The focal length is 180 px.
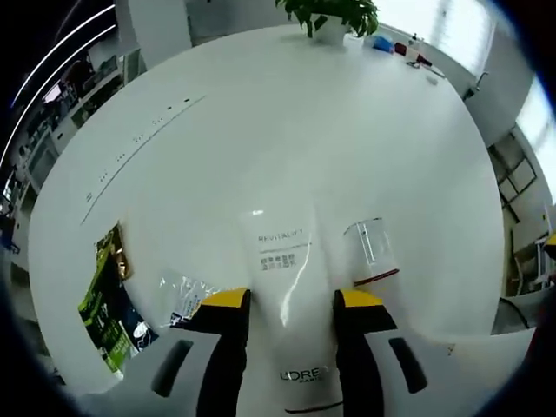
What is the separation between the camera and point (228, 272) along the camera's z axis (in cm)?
13.2

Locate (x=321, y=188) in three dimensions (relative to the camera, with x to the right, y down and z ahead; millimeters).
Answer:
(36, -19, 165)

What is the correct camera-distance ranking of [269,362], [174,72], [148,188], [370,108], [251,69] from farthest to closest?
[174,72] → [251,69] → [370,108] → [148,188] → [269,362]

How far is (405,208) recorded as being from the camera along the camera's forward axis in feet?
0.51

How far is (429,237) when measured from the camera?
0.461ft

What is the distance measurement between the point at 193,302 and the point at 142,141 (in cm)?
24.2

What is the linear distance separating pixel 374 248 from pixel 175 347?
0.410 feet

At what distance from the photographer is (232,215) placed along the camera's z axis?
0.502 ft

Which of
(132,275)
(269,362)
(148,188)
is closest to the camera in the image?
(269,362)

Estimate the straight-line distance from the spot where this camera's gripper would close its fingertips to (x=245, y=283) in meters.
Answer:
0.03

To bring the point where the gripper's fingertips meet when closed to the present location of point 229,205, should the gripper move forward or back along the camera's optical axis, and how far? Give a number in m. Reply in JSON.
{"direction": "forward", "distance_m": 0.033}

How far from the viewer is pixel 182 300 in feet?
0.39

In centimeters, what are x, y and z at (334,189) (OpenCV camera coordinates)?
(4.8, -1.8, 16.4)

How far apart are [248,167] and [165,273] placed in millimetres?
126

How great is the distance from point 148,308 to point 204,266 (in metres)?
0.07

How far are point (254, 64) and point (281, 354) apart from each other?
0.47 metres

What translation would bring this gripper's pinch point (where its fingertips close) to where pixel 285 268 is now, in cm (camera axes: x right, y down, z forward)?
(0.5, -0.6, 0.9)

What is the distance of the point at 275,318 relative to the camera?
0.12m

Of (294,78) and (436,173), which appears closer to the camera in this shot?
(436,173)

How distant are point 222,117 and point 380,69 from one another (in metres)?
0.45

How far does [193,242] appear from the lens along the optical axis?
5.58 inches

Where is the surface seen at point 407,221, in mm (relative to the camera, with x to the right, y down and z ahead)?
(122, 12, 149)

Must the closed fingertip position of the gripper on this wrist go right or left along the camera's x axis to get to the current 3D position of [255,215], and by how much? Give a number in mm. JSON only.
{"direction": "left", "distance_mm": 19}

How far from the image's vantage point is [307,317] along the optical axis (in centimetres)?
11.7

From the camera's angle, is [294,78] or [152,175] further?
[294,78]

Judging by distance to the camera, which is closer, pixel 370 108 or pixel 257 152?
pixel 257 152

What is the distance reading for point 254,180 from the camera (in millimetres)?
169
